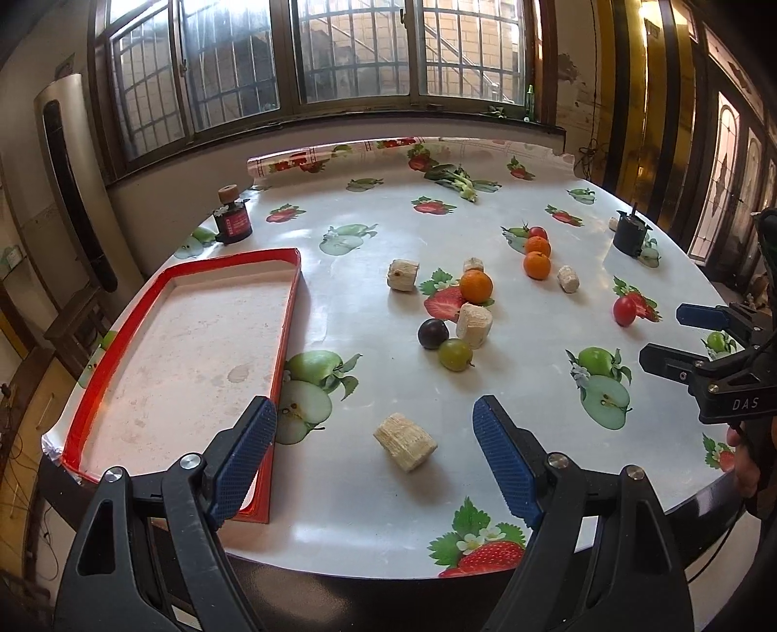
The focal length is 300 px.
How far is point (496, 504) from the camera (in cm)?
15.4
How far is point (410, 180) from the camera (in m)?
0.618
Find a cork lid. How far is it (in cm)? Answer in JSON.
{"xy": [228, 194], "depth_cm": 40.4}
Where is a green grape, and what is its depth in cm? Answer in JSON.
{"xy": [454, 354], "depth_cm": 22.6}
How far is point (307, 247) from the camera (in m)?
0.408
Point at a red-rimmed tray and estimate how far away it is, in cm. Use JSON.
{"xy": [158, 398], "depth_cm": 21.7}
